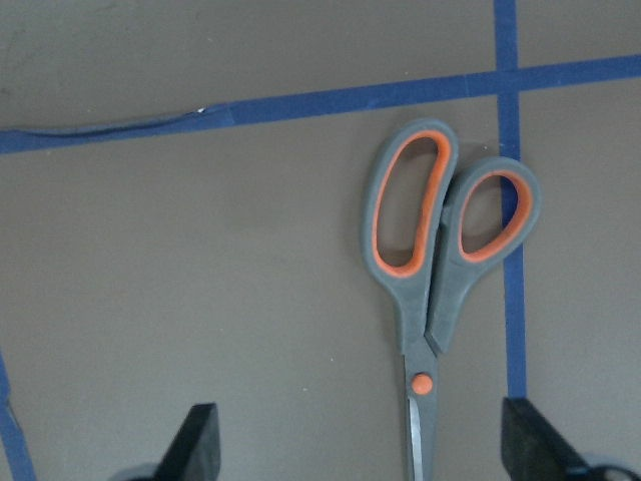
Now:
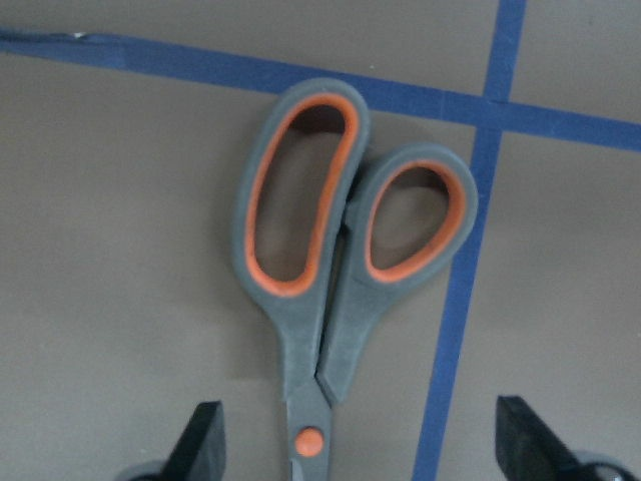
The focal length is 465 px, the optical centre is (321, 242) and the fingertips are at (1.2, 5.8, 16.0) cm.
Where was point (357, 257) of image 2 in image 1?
[452, 245]
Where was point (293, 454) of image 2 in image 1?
[410, 393]
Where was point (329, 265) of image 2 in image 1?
[432, 252]
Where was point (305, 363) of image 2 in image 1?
[417, 325]
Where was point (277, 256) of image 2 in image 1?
[393, 247]
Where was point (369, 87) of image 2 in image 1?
[408, 89]
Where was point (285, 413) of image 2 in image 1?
[404, 363]
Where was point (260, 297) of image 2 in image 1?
[384, 279]
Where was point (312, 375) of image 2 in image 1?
[423, 334]
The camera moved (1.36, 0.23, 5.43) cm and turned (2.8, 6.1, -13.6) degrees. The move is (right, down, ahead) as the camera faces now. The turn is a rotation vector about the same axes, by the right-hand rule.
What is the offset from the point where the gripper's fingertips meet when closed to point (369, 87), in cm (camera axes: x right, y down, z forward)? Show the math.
Match in image 1: (408, 89)
Lens distortion: small
With the camera's turn undone = (408, 89) rotated by (-2.8, -6.1, 13.6) degrees = (387, 134)
Disparity in y = 134 − 87 = 47 px
Pixels from centre = 134 − 242 = -108 px
Depth = (focal length × move down − pixels from centre × move ahead) / disparity = (465 × 0.23 − (-108) × 5.43) / 47 = (106.95 − (-586.44)) / 47 = 693.39 / 47 = 14.8 cm
Right of the camera = (x − centre x) × depth / focal length = (369 − 321) × 14.8 / 465 = 1.5 cm
Down from the camera = (y − centre y) × depth / focal length = (87 − 242) × 14.8 / 465 = -4.9 cm
From the fingertips = (right, down, depth) − fingertips = (1.5, -4.9, 14.8) − (1.2, 5.8, 16.0) = (0.3, -10.7, -1.2) cm
Between the fingers? no
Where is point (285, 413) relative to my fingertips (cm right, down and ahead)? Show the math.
Match in image 1: (404, 363)
Lens distortion: small
With the camera's turn undone = (404, 363) rotated by (-2.8, -6.1, 13.6) degrees = (322, 397)
Disparity in x = 322 − 285 = 37 px
Pixels from centre = 322 − 321 = 1 px
Depth = (focal length × move right − pixels from centre × move ahead) / disparity = (465 × 1.36 − 1 × 5.43) / 37 = (632.4 − 5.43) / 37 = 626.97 / 37 = 16.9 cm
Right of the camera = (x − centre x) × depth / focal length = (285 − 321) × 16.9 / 465 = -1.3 cm
Down from the camera = (y − centre y) × depth / focal length = (413 − 242) × 16.9 / 465 = 6.2 cm
From the fingertips = (right, down, depth) − fingertips = (-1.3, 6.2, 16.9) − (1.2, 5.8, 16.0) = (-2.5, 0.4, 0.9) cm
Between the fingers? maybe
